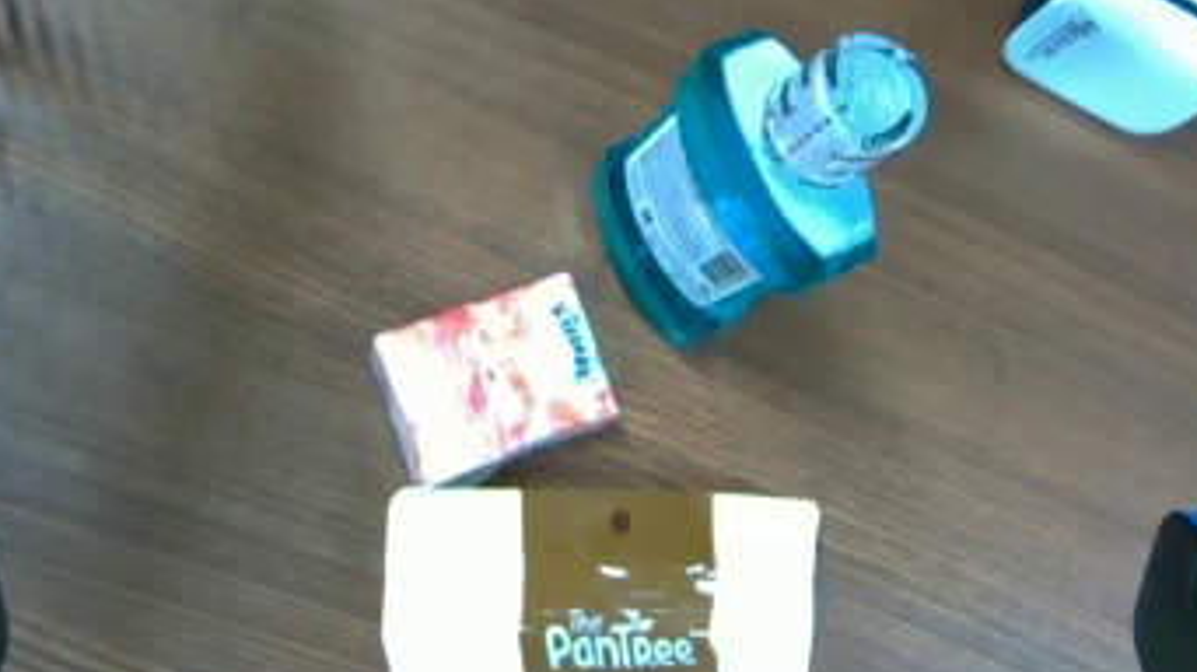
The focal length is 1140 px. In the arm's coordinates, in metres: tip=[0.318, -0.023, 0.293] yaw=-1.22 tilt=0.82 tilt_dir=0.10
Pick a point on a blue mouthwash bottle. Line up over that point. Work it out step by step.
Blue mouthwash bottle: pixel (733, 187)
Spot straight below the gripper: (329, 565)
Error right in the picture ≈ 0.095 m
Error up in the picture ≈ 0.103 m
Picture right, in the arm's axes = (cos(yaw), sin(yaw)) = (cos(-1.22), sin(-1.22)) = (0.344, -0.939)
Picture up, in the arm's axes = (-sin(yaw), cos(yaw)) = (0.939, 0.344)
Move = error right × picture right + error up × picture up = 0.095 × (0.344, -0.939) + 0.103 × (0.939, 0.344) = (0.129, -0.054) m
Target = tip + move = (0.318, -0.023) + (0.129, -0.054) = (0.447, -0.077) m
Length of the move = √(0.129² + (-0.054)²) = 0.140 m
Lined up already (within 0.02 m)? 0.140 ≥ 0.02, so no
